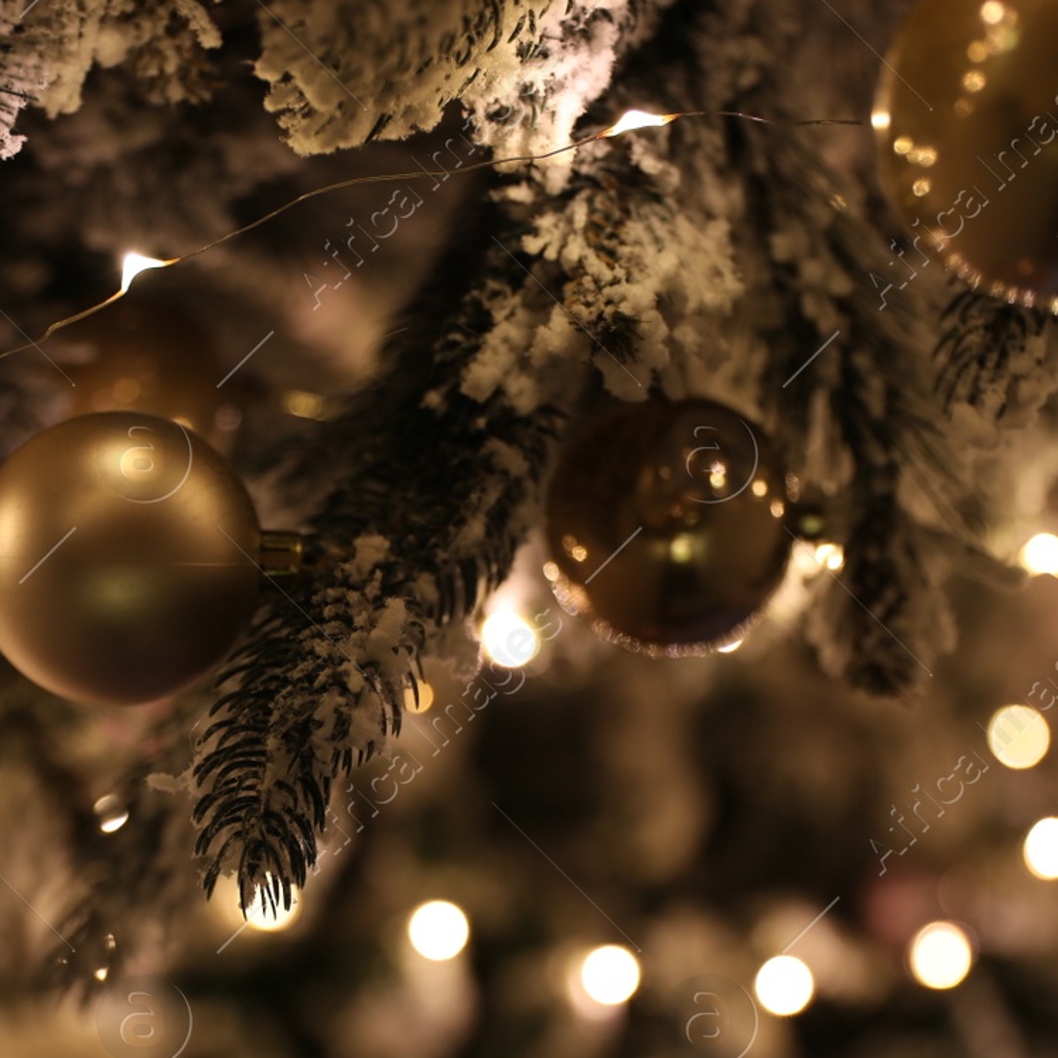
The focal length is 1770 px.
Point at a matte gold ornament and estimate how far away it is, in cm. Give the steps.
Pixel: (116, 557)
Edge pixels: (38, 685), (190, 430)
Span in the image = √((190 - 38)² + (685 - 430)²) = 297 px
Real span ≈ 6.0 cm
Depth = focal length · real span / span in the image = 1770 · 6.0 / 297 = 35.8 cm
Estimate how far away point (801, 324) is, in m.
0.407
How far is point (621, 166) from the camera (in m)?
0.379
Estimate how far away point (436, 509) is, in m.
0.374
